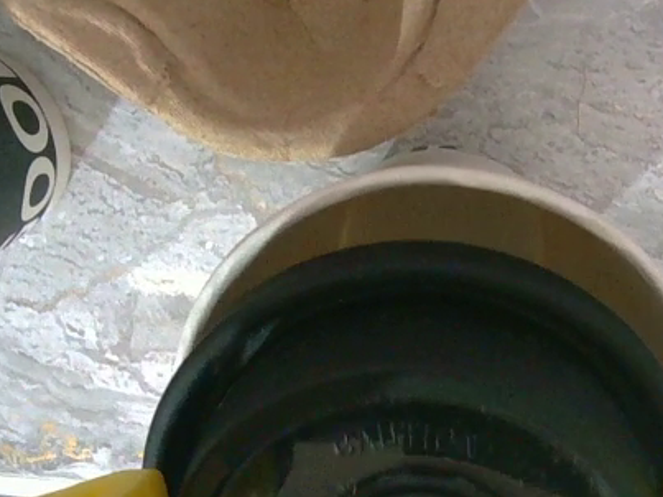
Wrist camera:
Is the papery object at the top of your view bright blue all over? No, it's brown.
Estimate the distance that separates the spot near (x=425, y=385) and point (x=313, y=464). 1.9 cm
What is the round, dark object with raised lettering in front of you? A plastic cup lid
Taking depth into account, what's the distance between point (x=295, y=111) and point (x=23, y=487)? 22.2 cm
Range to the spot near (x=425, y=385)? 7.9 cm
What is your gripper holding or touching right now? My yellow fingertip appears to be touching the edge of a black plastic lid.
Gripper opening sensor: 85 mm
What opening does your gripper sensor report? My gripper sensor reports an opening of 85 mm.
